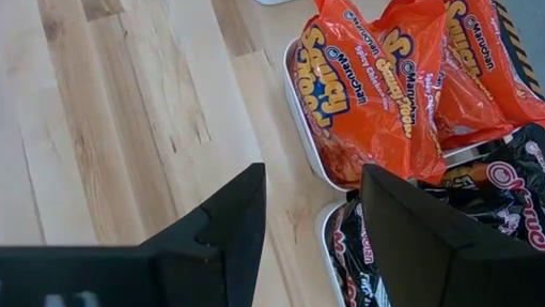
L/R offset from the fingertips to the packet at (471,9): right 0.149 meters
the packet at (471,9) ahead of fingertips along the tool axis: 0.207 meters
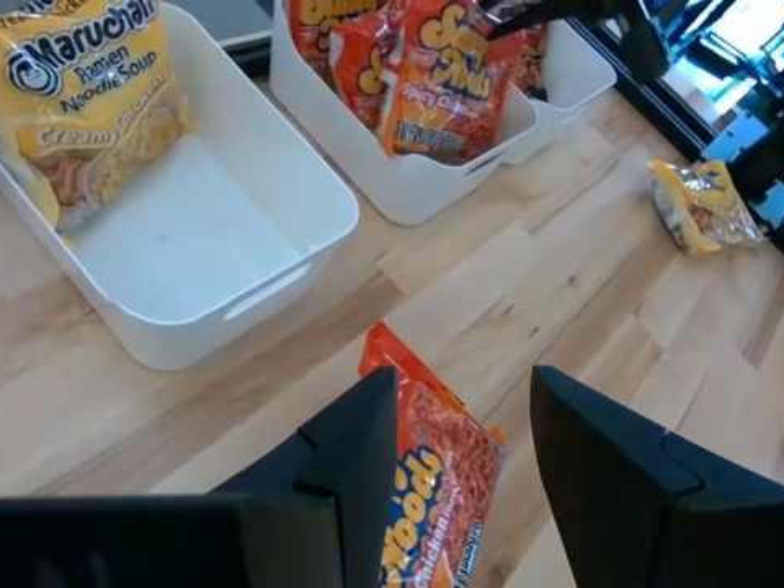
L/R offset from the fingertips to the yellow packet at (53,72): left 0.182 meters
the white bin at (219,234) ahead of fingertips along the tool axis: 0.250 meters
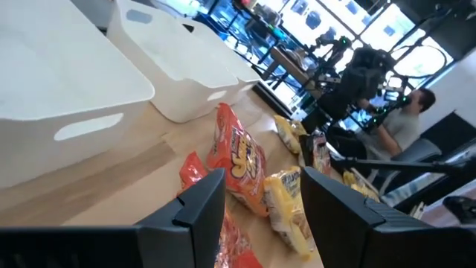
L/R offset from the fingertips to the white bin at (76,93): left 0.198 meters
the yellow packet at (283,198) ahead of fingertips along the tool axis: 0.174 meters
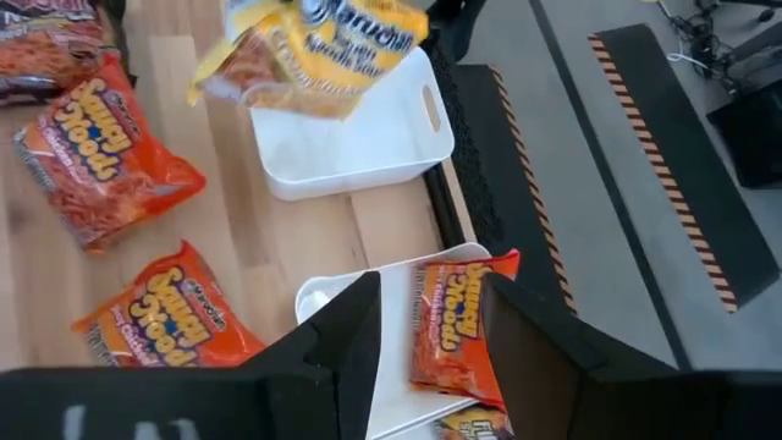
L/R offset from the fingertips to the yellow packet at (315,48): left 0.054 meters
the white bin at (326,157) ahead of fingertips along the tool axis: 0.351 meters
